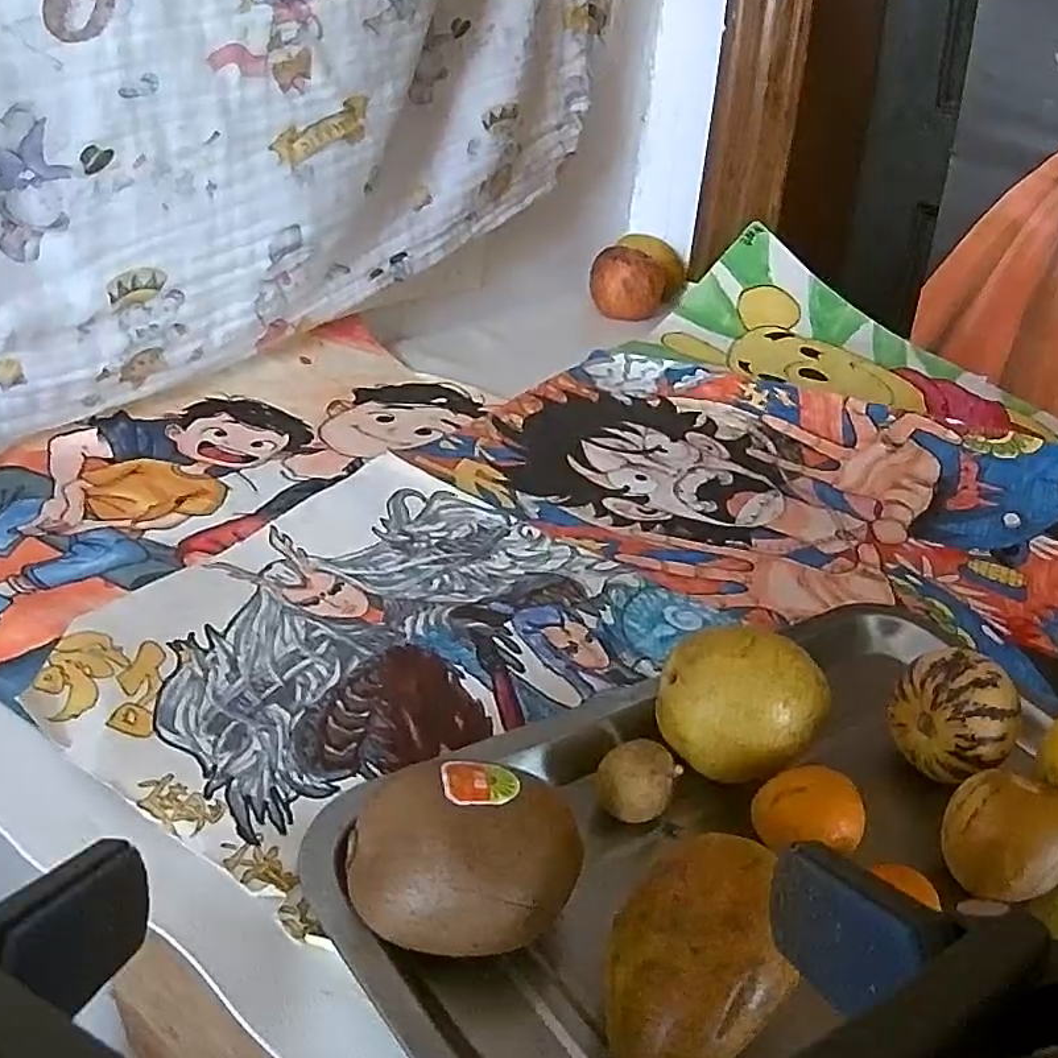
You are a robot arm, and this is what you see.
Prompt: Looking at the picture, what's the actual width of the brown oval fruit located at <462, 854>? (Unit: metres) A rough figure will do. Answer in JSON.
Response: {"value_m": 0.06}

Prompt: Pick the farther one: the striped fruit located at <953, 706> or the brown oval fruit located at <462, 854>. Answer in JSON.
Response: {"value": "striped fruit"}

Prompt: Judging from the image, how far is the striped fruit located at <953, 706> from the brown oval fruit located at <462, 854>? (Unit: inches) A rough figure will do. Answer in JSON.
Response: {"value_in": 8}

